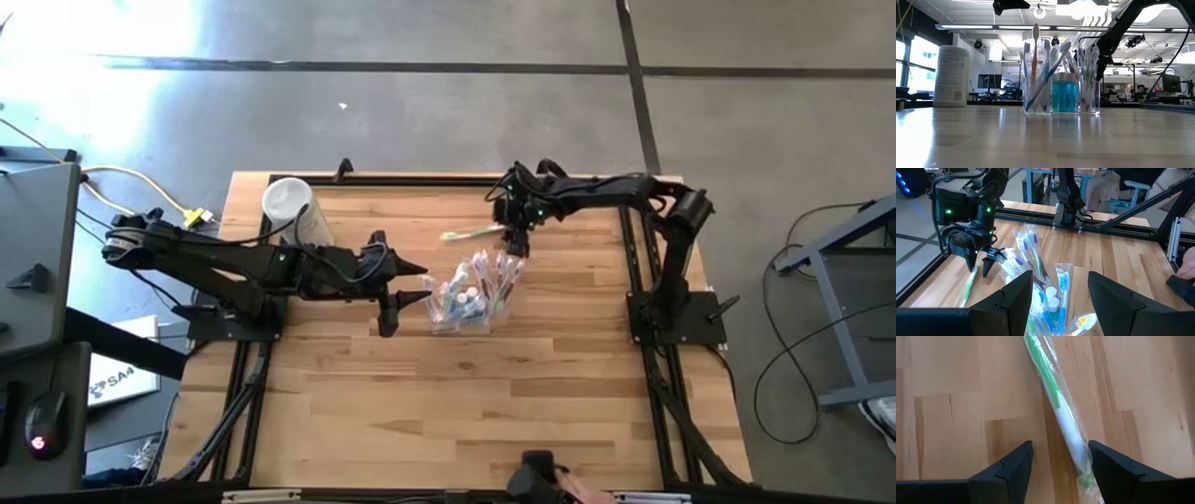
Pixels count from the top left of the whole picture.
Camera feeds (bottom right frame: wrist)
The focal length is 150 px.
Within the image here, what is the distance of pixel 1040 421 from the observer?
0.304 feet

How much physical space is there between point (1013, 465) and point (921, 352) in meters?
0.084

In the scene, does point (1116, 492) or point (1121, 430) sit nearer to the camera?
point (1116, 492)

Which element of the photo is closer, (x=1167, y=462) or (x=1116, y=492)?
(x=1116, y=492)

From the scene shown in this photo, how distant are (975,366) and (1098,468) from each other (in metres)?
0.095

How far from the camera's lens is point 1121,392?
0.096 m

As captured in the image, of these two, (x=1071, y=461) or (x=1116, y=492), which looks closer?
(x=1116, y=492)

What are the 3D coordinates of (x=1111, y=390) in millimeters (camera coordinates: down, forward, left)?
(-18, 95, -40)

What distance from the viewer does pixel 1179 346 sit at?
3.96 inches

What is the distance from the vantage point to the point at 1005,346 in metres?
0.091

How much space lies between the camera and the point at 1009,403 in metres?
0.090

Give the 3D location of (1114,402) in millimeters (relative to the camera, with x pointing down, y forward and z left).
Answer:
(-11, 96, -42)

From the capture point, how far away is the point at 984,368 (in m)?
0.089

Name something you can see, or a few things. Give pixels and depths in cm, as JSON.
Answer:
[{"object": "loose wrapped toothbrush", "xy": [1057, 410], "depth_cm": 9.1}]

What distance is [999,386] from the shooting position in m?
0.090

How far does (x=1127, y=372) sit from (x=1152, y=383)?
0.018 meters

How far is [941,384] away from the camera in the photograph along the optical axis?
0.086 m

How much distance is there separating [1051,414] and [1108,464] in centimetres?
4.3
